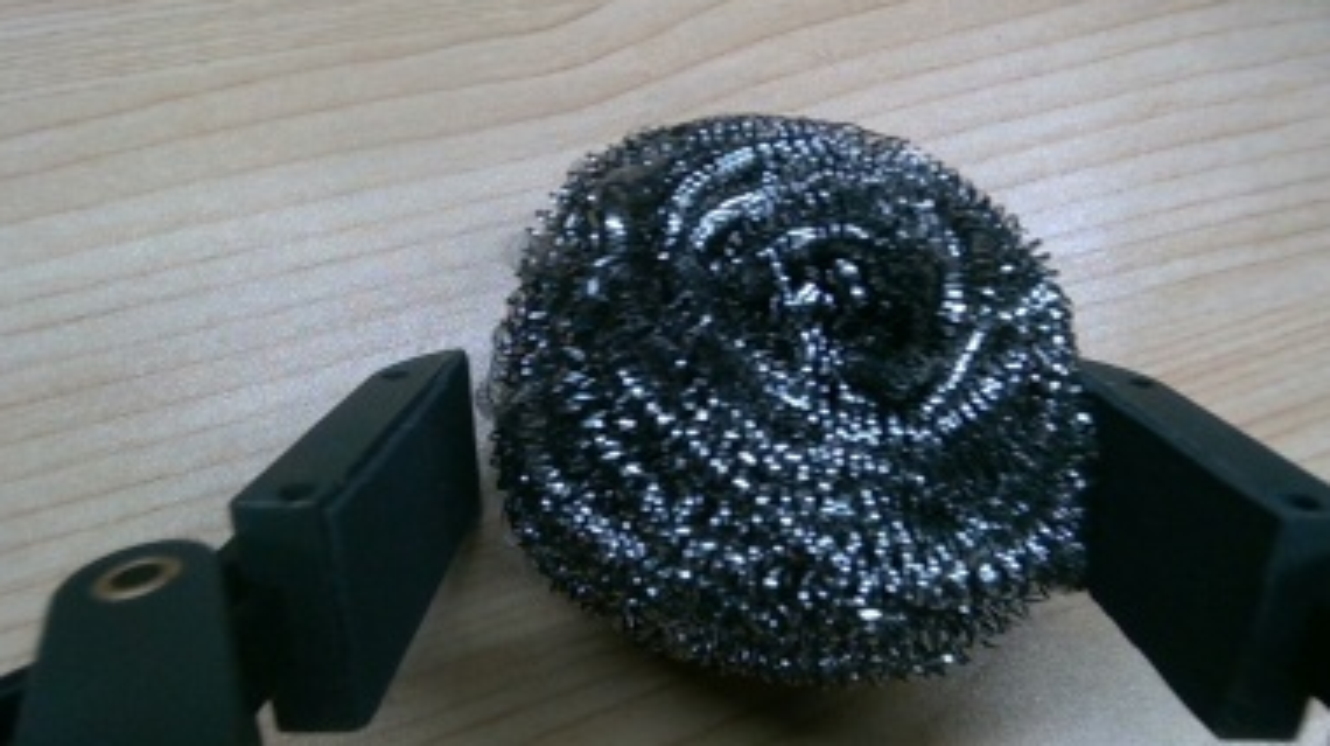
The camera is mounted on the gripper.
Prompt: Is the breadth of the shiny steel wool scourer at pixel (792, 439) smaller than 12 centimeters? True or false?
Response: true

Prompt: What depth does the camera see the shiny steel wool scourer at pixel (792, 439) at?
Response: 6.8 centimeters

